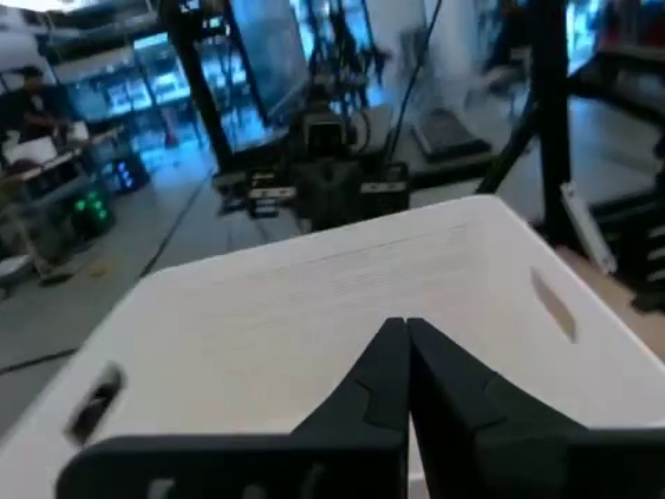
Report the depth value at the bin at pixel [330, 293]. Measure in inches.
Roughly 18.1 inches.
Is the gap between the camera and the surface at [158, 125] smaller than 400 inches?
Yep.
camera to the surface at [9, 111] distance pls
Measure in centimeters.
Roughly 434.1 centimeters.
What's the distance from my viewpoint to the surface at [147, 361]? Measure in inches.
Roughly 16.2 inches.
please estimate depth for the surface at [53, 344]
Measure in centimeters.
Roughly 276.7 centimeters.
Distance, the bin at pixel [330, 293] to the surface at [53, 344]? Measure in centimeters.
Roughly 289.5 centimeters.
